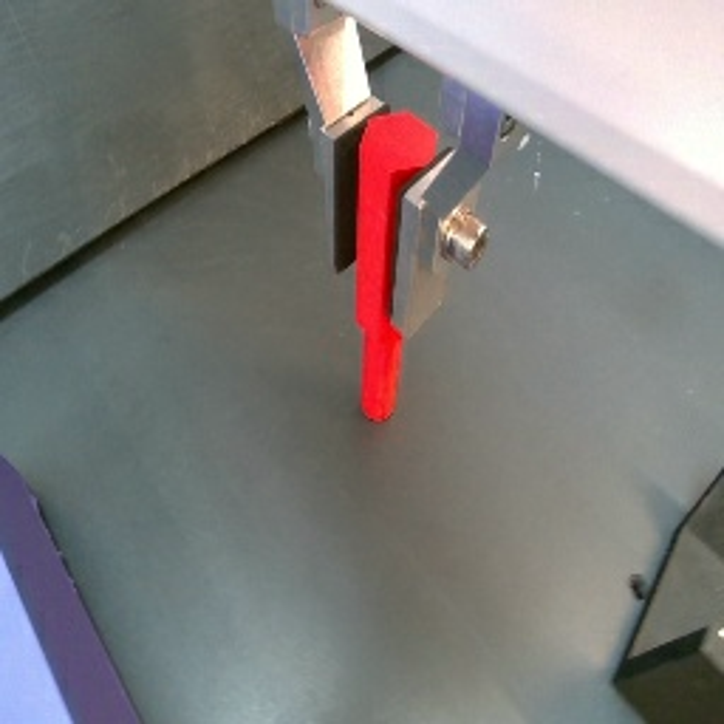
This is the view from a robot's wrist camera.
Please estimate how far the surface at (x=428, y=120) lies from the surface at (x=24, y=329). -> 258 millimetres
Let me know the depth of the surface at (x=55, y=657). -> 108 millimetres
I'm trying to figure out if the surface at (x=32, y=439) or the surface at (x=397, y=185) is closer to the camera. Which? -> The surface at (x=397, y=185)
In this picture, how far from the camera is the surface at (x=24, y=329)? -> 214 millimetres
